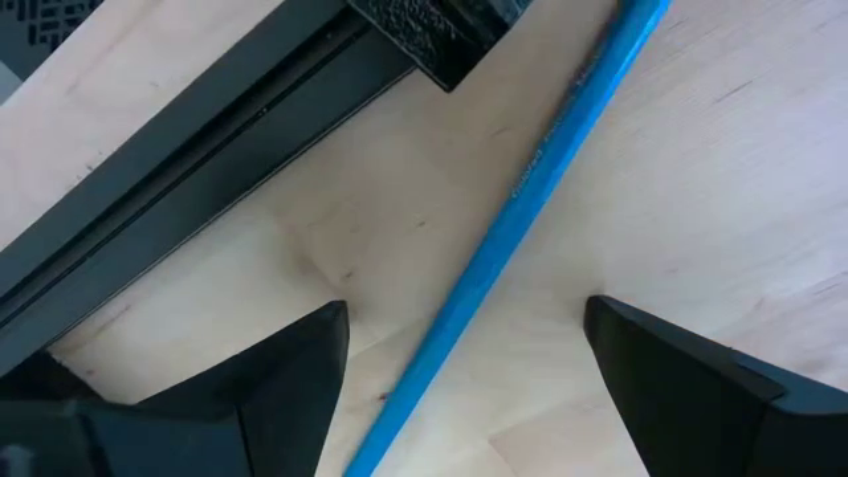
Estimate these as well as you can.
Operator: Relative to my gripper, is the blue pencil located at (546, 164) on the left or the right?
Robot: right
